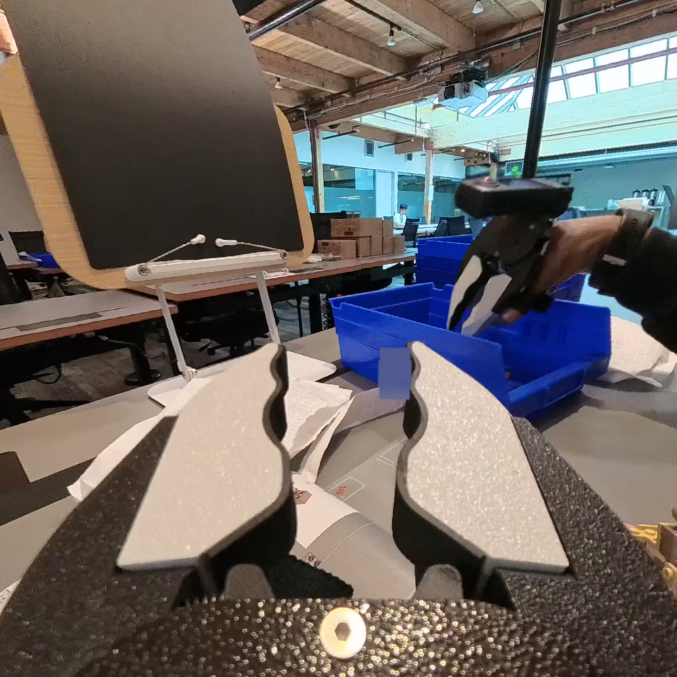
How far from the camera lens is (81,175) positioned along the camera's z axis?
431mm

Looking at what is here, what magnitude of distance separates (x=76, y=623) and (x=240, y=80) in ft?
2.155

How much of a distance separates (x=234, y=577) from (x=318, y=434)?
0.293 m

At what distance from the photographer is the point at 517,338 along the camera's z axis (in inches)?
20.51

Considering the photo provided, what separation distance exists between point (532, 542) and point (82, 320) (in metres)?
1.711

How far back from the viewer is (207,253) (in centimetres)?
50.8

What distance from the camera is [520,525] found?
6.2 centimetres

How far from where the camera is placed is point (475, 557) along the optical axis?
2.27 inches

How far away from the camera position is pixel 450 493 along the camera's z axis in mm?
69

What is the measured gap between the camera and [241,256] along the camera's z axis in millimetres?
525

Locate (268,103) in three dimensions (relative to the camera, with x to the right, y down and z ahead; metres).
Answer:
(-0.100, -0.331, 0.587)

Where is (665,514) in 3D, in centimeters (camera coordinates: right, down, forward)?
(24.0, 13.1, 25.4)

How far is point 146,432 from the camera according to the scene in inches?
13.11

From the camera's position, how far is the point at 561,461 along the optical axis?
0.076 m

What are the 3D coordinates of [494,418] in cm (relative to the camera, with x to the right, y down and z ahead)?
(3.9, 2.0, 8.9)

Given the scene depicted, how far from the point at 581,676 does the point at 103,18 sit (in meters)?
0.656
